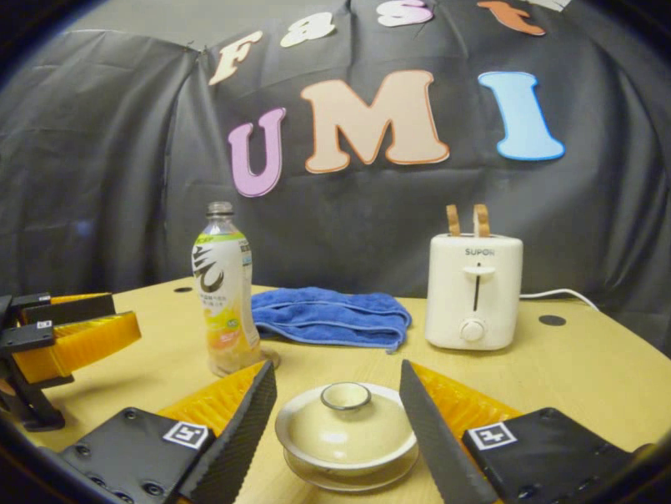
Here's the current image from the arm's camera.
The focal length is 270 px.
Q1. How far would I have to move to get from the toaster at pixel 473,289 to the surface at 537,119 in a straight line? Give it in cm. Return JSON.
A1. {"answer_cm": 55.9}

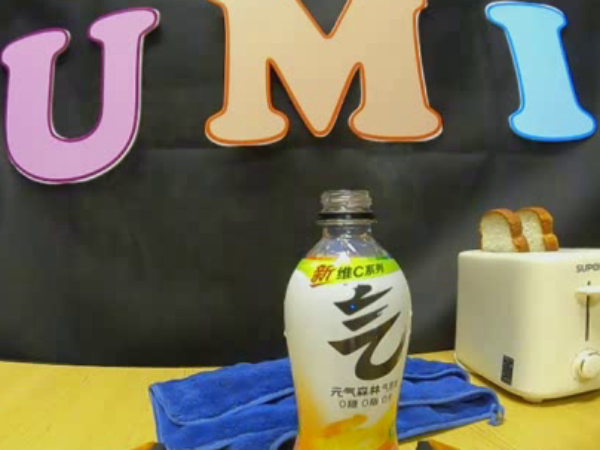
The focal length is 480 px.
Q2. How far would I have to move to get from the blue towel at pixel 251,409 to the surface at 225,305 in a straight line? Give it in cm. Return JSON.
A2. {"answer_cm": 30.0}

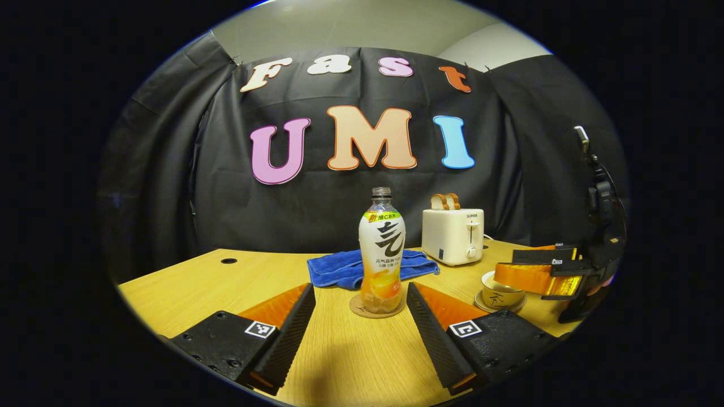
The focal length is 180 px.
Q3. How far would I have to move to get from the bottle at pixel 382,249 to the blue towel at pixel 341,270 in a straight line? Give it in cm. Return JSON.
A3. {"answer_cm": 19.9}

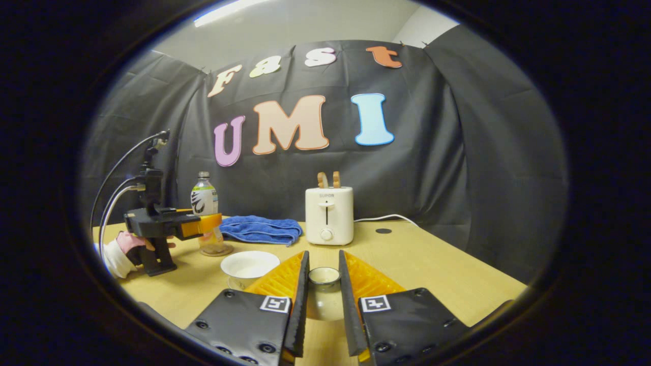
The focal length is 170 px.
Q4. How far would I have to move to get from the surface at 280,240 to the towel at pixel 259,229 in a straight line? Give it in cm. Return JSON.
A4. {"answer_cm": 8.6}

